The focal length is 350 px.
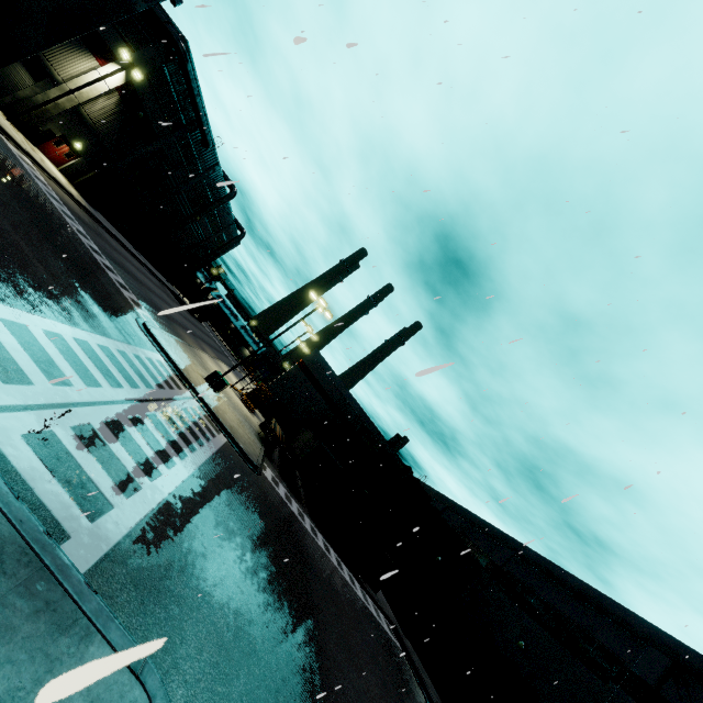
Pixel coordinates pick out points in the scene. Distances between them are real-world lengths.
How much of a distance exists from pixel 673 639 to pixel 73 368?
2679 centimetres

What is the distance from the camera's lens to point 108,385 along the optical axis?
1026 centimetres

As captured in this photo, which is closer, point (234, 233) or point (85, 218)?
point (85, 218)

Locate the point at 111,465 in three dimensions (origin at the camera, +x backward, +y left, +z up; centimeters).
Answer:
(-757, 517, -245)

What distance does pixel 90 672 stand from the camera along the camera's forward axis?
1.77 ft

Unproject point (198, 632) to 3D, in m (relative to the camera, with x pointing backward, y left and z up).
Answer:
(-6.38, 2.78, -5.09)

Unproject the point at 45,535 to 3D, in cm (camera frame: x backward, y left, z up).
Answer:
(-454, 395, -238)

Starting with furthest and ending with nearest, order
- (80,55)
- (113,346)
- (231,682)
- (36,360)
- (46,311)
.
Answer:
(80,55) > (113,346) > (46,311) > (36,360) > (231,682)

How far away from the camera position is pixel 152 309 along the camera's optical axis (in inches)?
1064

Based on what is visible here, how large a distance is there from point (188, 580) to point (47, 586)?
11.9 ft

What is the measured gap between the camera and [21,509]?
449cm

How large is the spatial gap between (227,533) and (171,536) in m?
3.19

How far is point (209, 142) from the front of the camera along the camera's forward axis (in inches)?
1517

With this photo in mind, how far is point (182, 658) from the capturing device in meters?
5.62

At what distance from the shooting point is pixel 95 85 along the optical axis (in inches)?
1078

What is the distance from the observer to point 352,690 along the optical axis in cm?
1081

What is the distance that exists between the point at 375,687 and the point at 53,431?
1412cm

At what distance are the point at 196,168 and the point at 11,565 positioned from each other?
160ft

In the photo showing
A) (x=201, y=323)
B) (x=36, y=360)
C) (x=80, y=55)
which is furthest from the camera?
(x=201, y=323)

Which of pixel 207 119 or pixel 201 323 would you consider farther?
pixel 201 323

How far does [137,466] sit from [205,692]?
491 centimetres

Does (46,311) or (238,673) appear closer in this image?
(238,673)

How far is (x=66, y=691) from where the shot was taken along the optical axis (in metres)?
0.53
